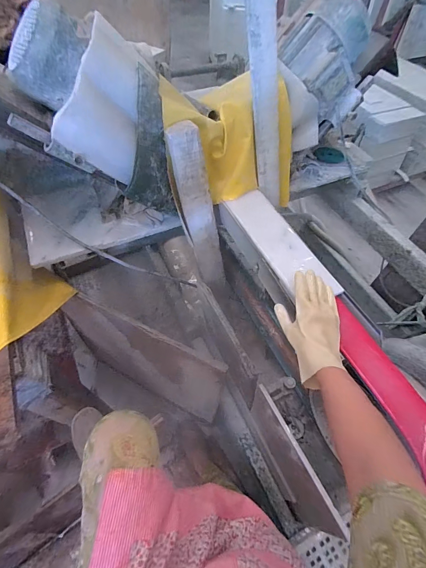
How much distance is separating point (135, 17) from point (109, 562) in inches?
109.87

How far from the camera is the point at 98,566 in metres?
0.341

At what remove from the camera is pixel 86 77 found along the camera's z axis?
1.579 ft

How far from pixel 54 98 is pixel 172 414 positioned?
3.486 ft

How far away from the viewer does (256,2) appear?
0.543 meters

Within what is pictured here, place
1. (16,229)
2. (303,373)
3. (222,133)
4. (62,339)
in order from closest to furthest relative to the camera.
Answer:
(303,373) < (222,133) < (16,229) < (62,339)

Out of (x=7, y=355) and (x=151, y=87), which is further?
(x=151, y=87)

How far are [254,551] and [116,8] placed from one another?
116.14 inches

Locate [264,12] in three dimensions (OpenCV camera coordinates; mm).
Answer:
(96, -508, 554)

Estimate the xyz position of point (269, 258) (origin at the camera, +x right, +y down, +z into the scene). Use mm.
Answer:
(123, -55, 638)

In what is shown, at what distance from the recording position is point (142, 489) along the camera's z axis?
38.1 centimetres

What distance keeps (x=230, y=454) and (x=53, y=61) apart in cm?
115.5

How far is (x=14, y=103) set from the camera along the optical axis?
0.515m

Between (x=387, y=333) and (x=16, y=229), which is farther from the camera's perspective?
(x=387, y=333)

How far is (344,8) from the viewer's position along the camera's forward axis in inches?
24.97

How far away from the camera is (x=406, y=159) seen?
1772 mm

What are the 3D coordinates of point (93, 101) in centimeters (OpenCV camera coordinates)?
(-20.2, -30.8, 50.0)

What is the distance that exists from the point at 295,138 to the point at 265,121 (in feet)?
0.351

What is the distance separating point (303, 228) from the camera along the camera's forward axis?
1.511m

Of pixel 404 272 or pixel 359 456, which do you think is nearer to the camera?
pixel 359 456

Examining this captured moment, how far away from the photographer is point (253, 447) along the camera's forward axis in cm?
95.3

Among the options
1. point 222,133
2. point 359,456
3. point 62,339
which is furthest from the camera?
point 62,339

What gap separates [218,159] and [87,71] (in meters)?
0.314
